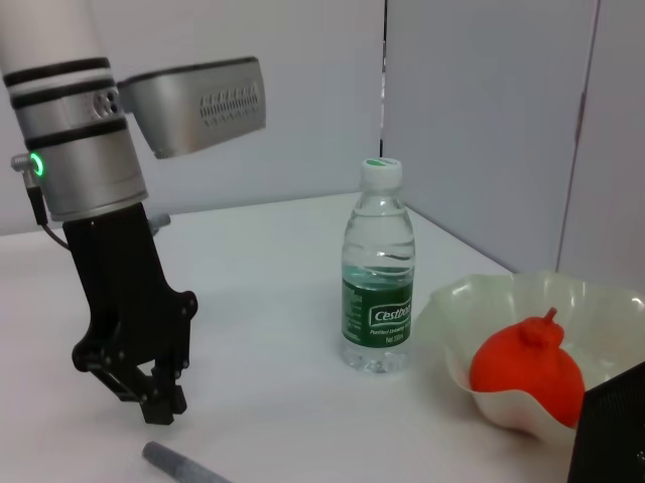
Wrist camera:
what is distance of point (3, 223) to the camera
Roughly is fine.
The distance between the lens and point (3, 223) is 32in.
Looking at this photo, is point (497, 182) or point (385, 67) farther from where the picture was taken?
In this photo, of point (497, 182) and point (385, 67), the more distant one is point (385, 67).
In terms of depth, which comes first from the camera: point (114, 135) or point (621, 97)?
Of the two, point (114, 135) and point (621, 97), the one nearest the camera is point (114, 135).
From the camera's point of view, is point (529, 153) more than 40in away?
no
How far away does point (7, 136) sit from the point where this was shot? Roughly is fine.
Point (7, 136) appears at a camera distance of 30in.
